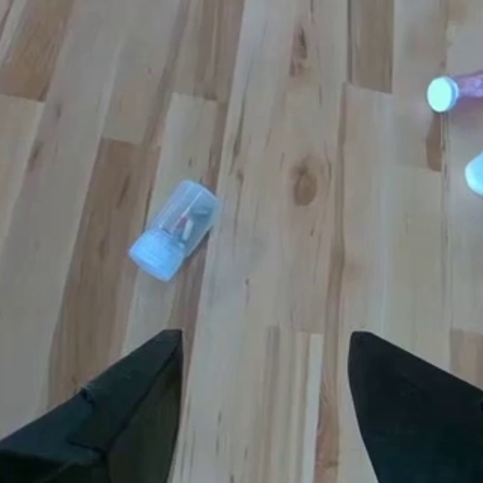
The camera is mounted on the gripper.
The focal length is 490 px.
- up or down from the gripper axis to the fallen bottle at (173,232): down
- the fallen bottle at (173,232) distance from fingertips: 8 in
